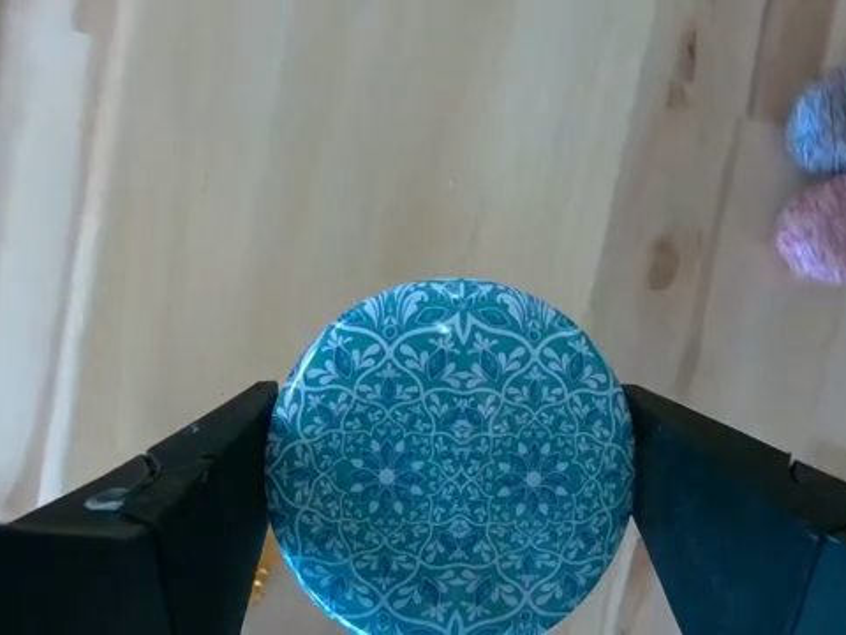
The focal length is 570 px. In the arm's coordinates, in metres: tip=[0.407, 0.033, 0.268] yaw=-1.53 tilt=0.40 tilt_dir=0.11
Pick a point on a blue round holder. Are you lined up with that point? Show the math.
Blue round holder: pixel (450, 452)
Going straight down, the gripper lands at: (450, 421)
Gap right in the image: about -0.002 m
Gap up in the image: about -0.002 m
Image right, in the arm's axes = (cos(yaw), sin(yaw)) = (cos(-1.53), sin(-1.53)) = (0.041, -0.999)
Image up, in the arm's axes = (-sin(yaw), cos(yaw)) = (0.999, 0.041)
Move = gap right * image right + gap up * image up = -0.002 * (0.041, -0.999) + (-0.002) * (0.999, 0.041) = (-0.002, 0.002) m
Target = tip + move = (0.407, 0.033) + (-0.002, 0.002) = (0.405, 0.035) m
Distance to move = sqrt((-0.002)^2 + 0.002^2) = 0.003 m
Lined up (within 0.02 m)? 0.003 < 0.02, so yes
